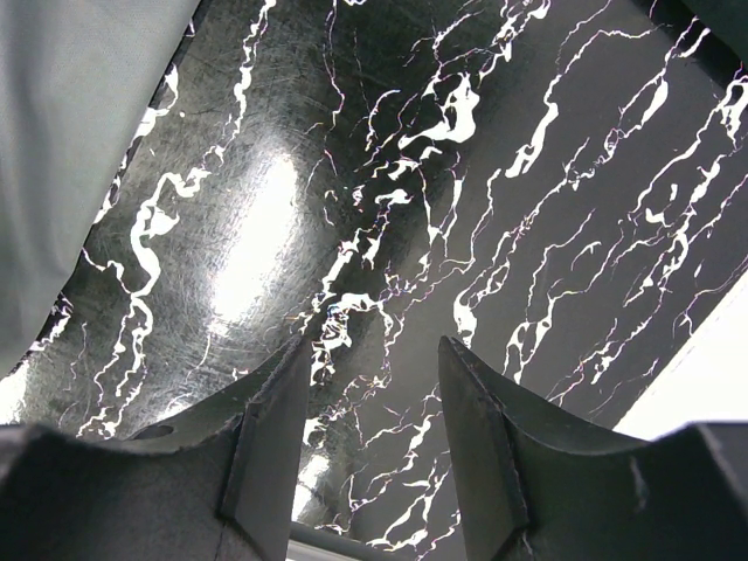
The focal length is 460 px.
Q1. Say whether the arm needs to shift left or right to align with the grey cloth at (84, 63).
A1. Left for the grey cloth at (84, 63).

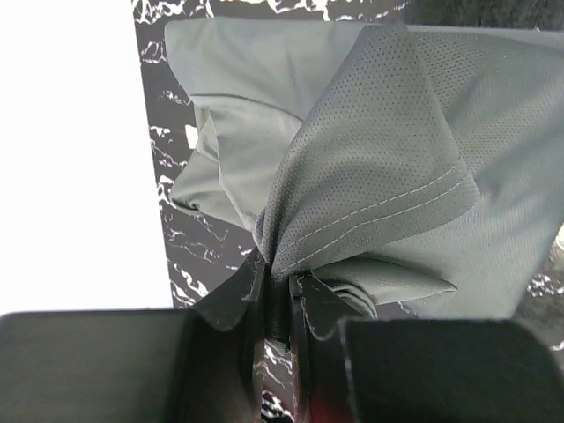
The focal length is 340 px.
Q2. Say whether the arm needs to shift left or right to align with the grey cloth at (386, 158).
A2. Right for the grey cloth at (386, 158).

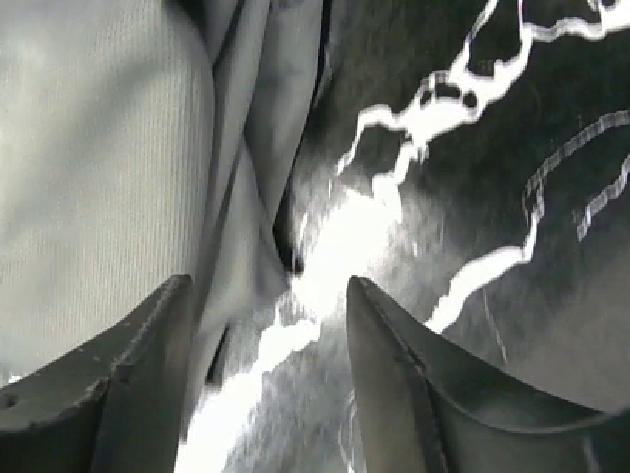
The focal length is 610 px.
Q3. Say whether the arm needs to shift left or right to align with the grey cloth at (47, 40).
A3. Left for the grey cloth at (47, 40).

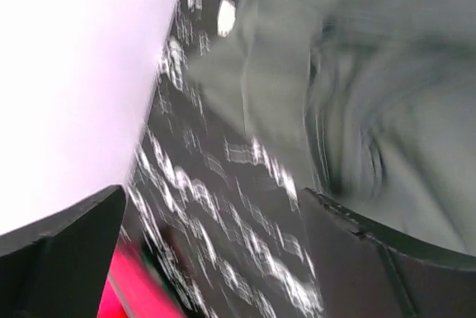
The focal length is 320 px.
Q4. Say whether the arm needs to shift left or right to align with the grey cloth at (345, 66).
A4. Right for the grey cloth at (345, 66).

